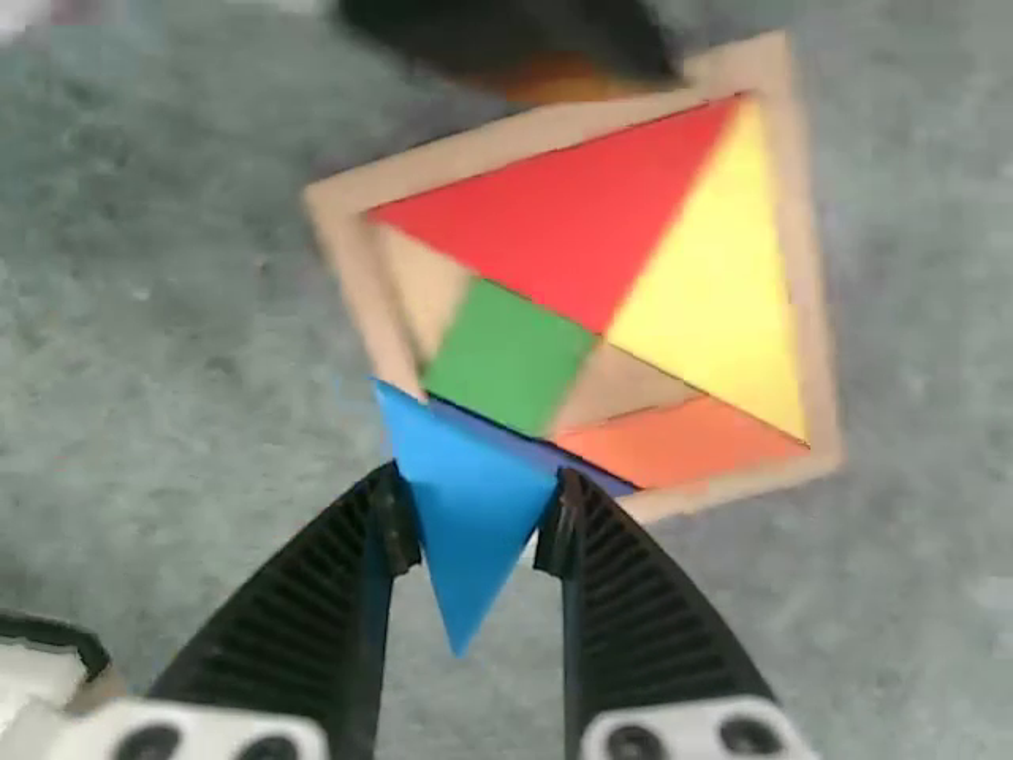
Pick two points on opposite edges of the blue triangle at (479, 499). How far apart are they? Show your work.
Actual size ≈ 2.4 cm
Edge pixels: (418, 518), (556, 477)
Size in the image = √((556 − 418)² + (518 − 477)²) = 144 px
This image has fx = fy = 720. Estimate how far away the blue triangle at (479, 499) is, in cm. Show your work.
Depth = focal length × actual size ÷ size in the image = 720 × 2.4 ÷ 144 = 12.0 cm
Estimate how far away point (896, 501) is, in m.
0.244
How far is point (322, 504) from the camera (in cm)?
22.7
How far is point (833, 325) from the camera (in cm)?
21.6
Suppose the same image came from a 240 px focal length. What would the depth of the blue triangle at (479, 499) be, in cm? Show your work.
Depth = focal length × actual size ÷ size in the image = 240 × 2.4 ÷ 144 = 4.0 cm
